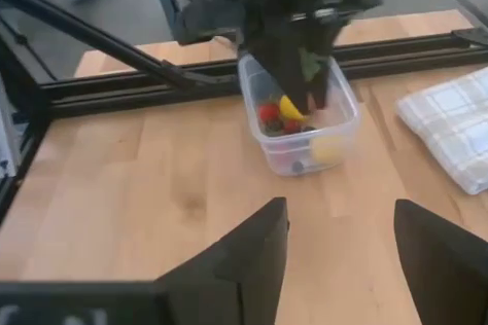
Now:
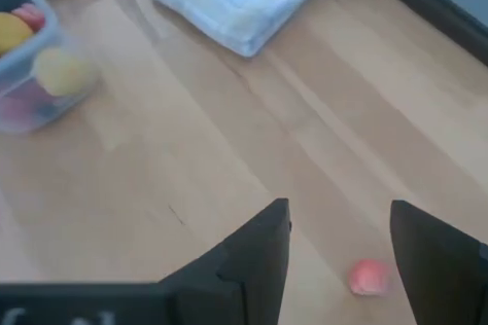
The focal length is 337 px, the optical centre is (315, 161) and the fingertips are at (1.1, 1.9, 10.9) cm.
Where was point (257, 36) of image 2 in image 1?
[487, 183]
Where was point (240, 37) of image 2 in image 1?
[474, 178]
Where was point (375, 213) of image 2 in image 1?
out of view
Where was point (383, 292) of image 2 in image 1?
out of view
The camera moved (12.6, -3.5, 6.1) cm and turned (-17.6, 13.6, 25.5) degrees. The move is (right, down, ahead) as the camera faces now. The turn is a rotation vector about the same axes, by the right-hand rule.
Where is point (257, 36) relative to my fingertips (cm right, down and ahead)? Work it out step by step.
In image 1: (487, 183)
Lens distortion: small
Without the rotation = (487, 183) rotated by (17.6, -13.6, -25.5) degrees = (375, 25)
Disparity in x = 375 − 257 = 118 px
Pixels from centre = 375 − 315 = 60 px
Depth = (focal length × move right − pixels from centre × move ahead) ÷ disparity = (337 × 12.6 − 60 × 6.1) ÷ 118 = (4246.2 − 366) ÷ 118 = 3880.2 ÷ 118 = 32.9 cm
Right of the camera = (x − centre x) × depth ÷ focal length = (257 − 315) × 32.9 ÷ 337 = -5.7 cm
Down from the camera = (y − centre y) × depth ÷ focal length = (36 − 161) × 32.9 ÷ 337 = -12.2 cm
From the fingertips = (right, down, depth) − fingertips = (-5.7, -12.2, 32.9) − (1.1, 1.9, 10.9) = (-6.8, -14.1, 22.0) cm
Between the fingers? no
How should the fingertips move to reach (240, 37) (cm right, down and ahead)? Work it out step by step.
In image 1: (474, 178)
Lens distortion: small
Without the rotation = (474, 178) rotated by (17.6, -13.6, -25.5) degrees = (362, 25)
Disparity in x = 362 − 240 = 122 px
Pixels from centre = 362 − 315 = 47 px
Depth = (focal length × move right − pixels from centre × move ahead) ÷ disparity = (337 × 12.6 − 47 × 6.1) ÷ 122 = (4246.2 − 286.7) ÷ 122 = 3959.5 ÷ 122 = 32.5 cm
Right of the camera ≈ -7.3 cm
Down from the camera ≈ -12.1 cm
From the fingertips = (right, down, depth) − fingertips = (-7.3, -12.1, 32.5) − (1.1, 1.9, 10.9) = (-8.4, -14.0, 21.6) cm
Between the fingers? no
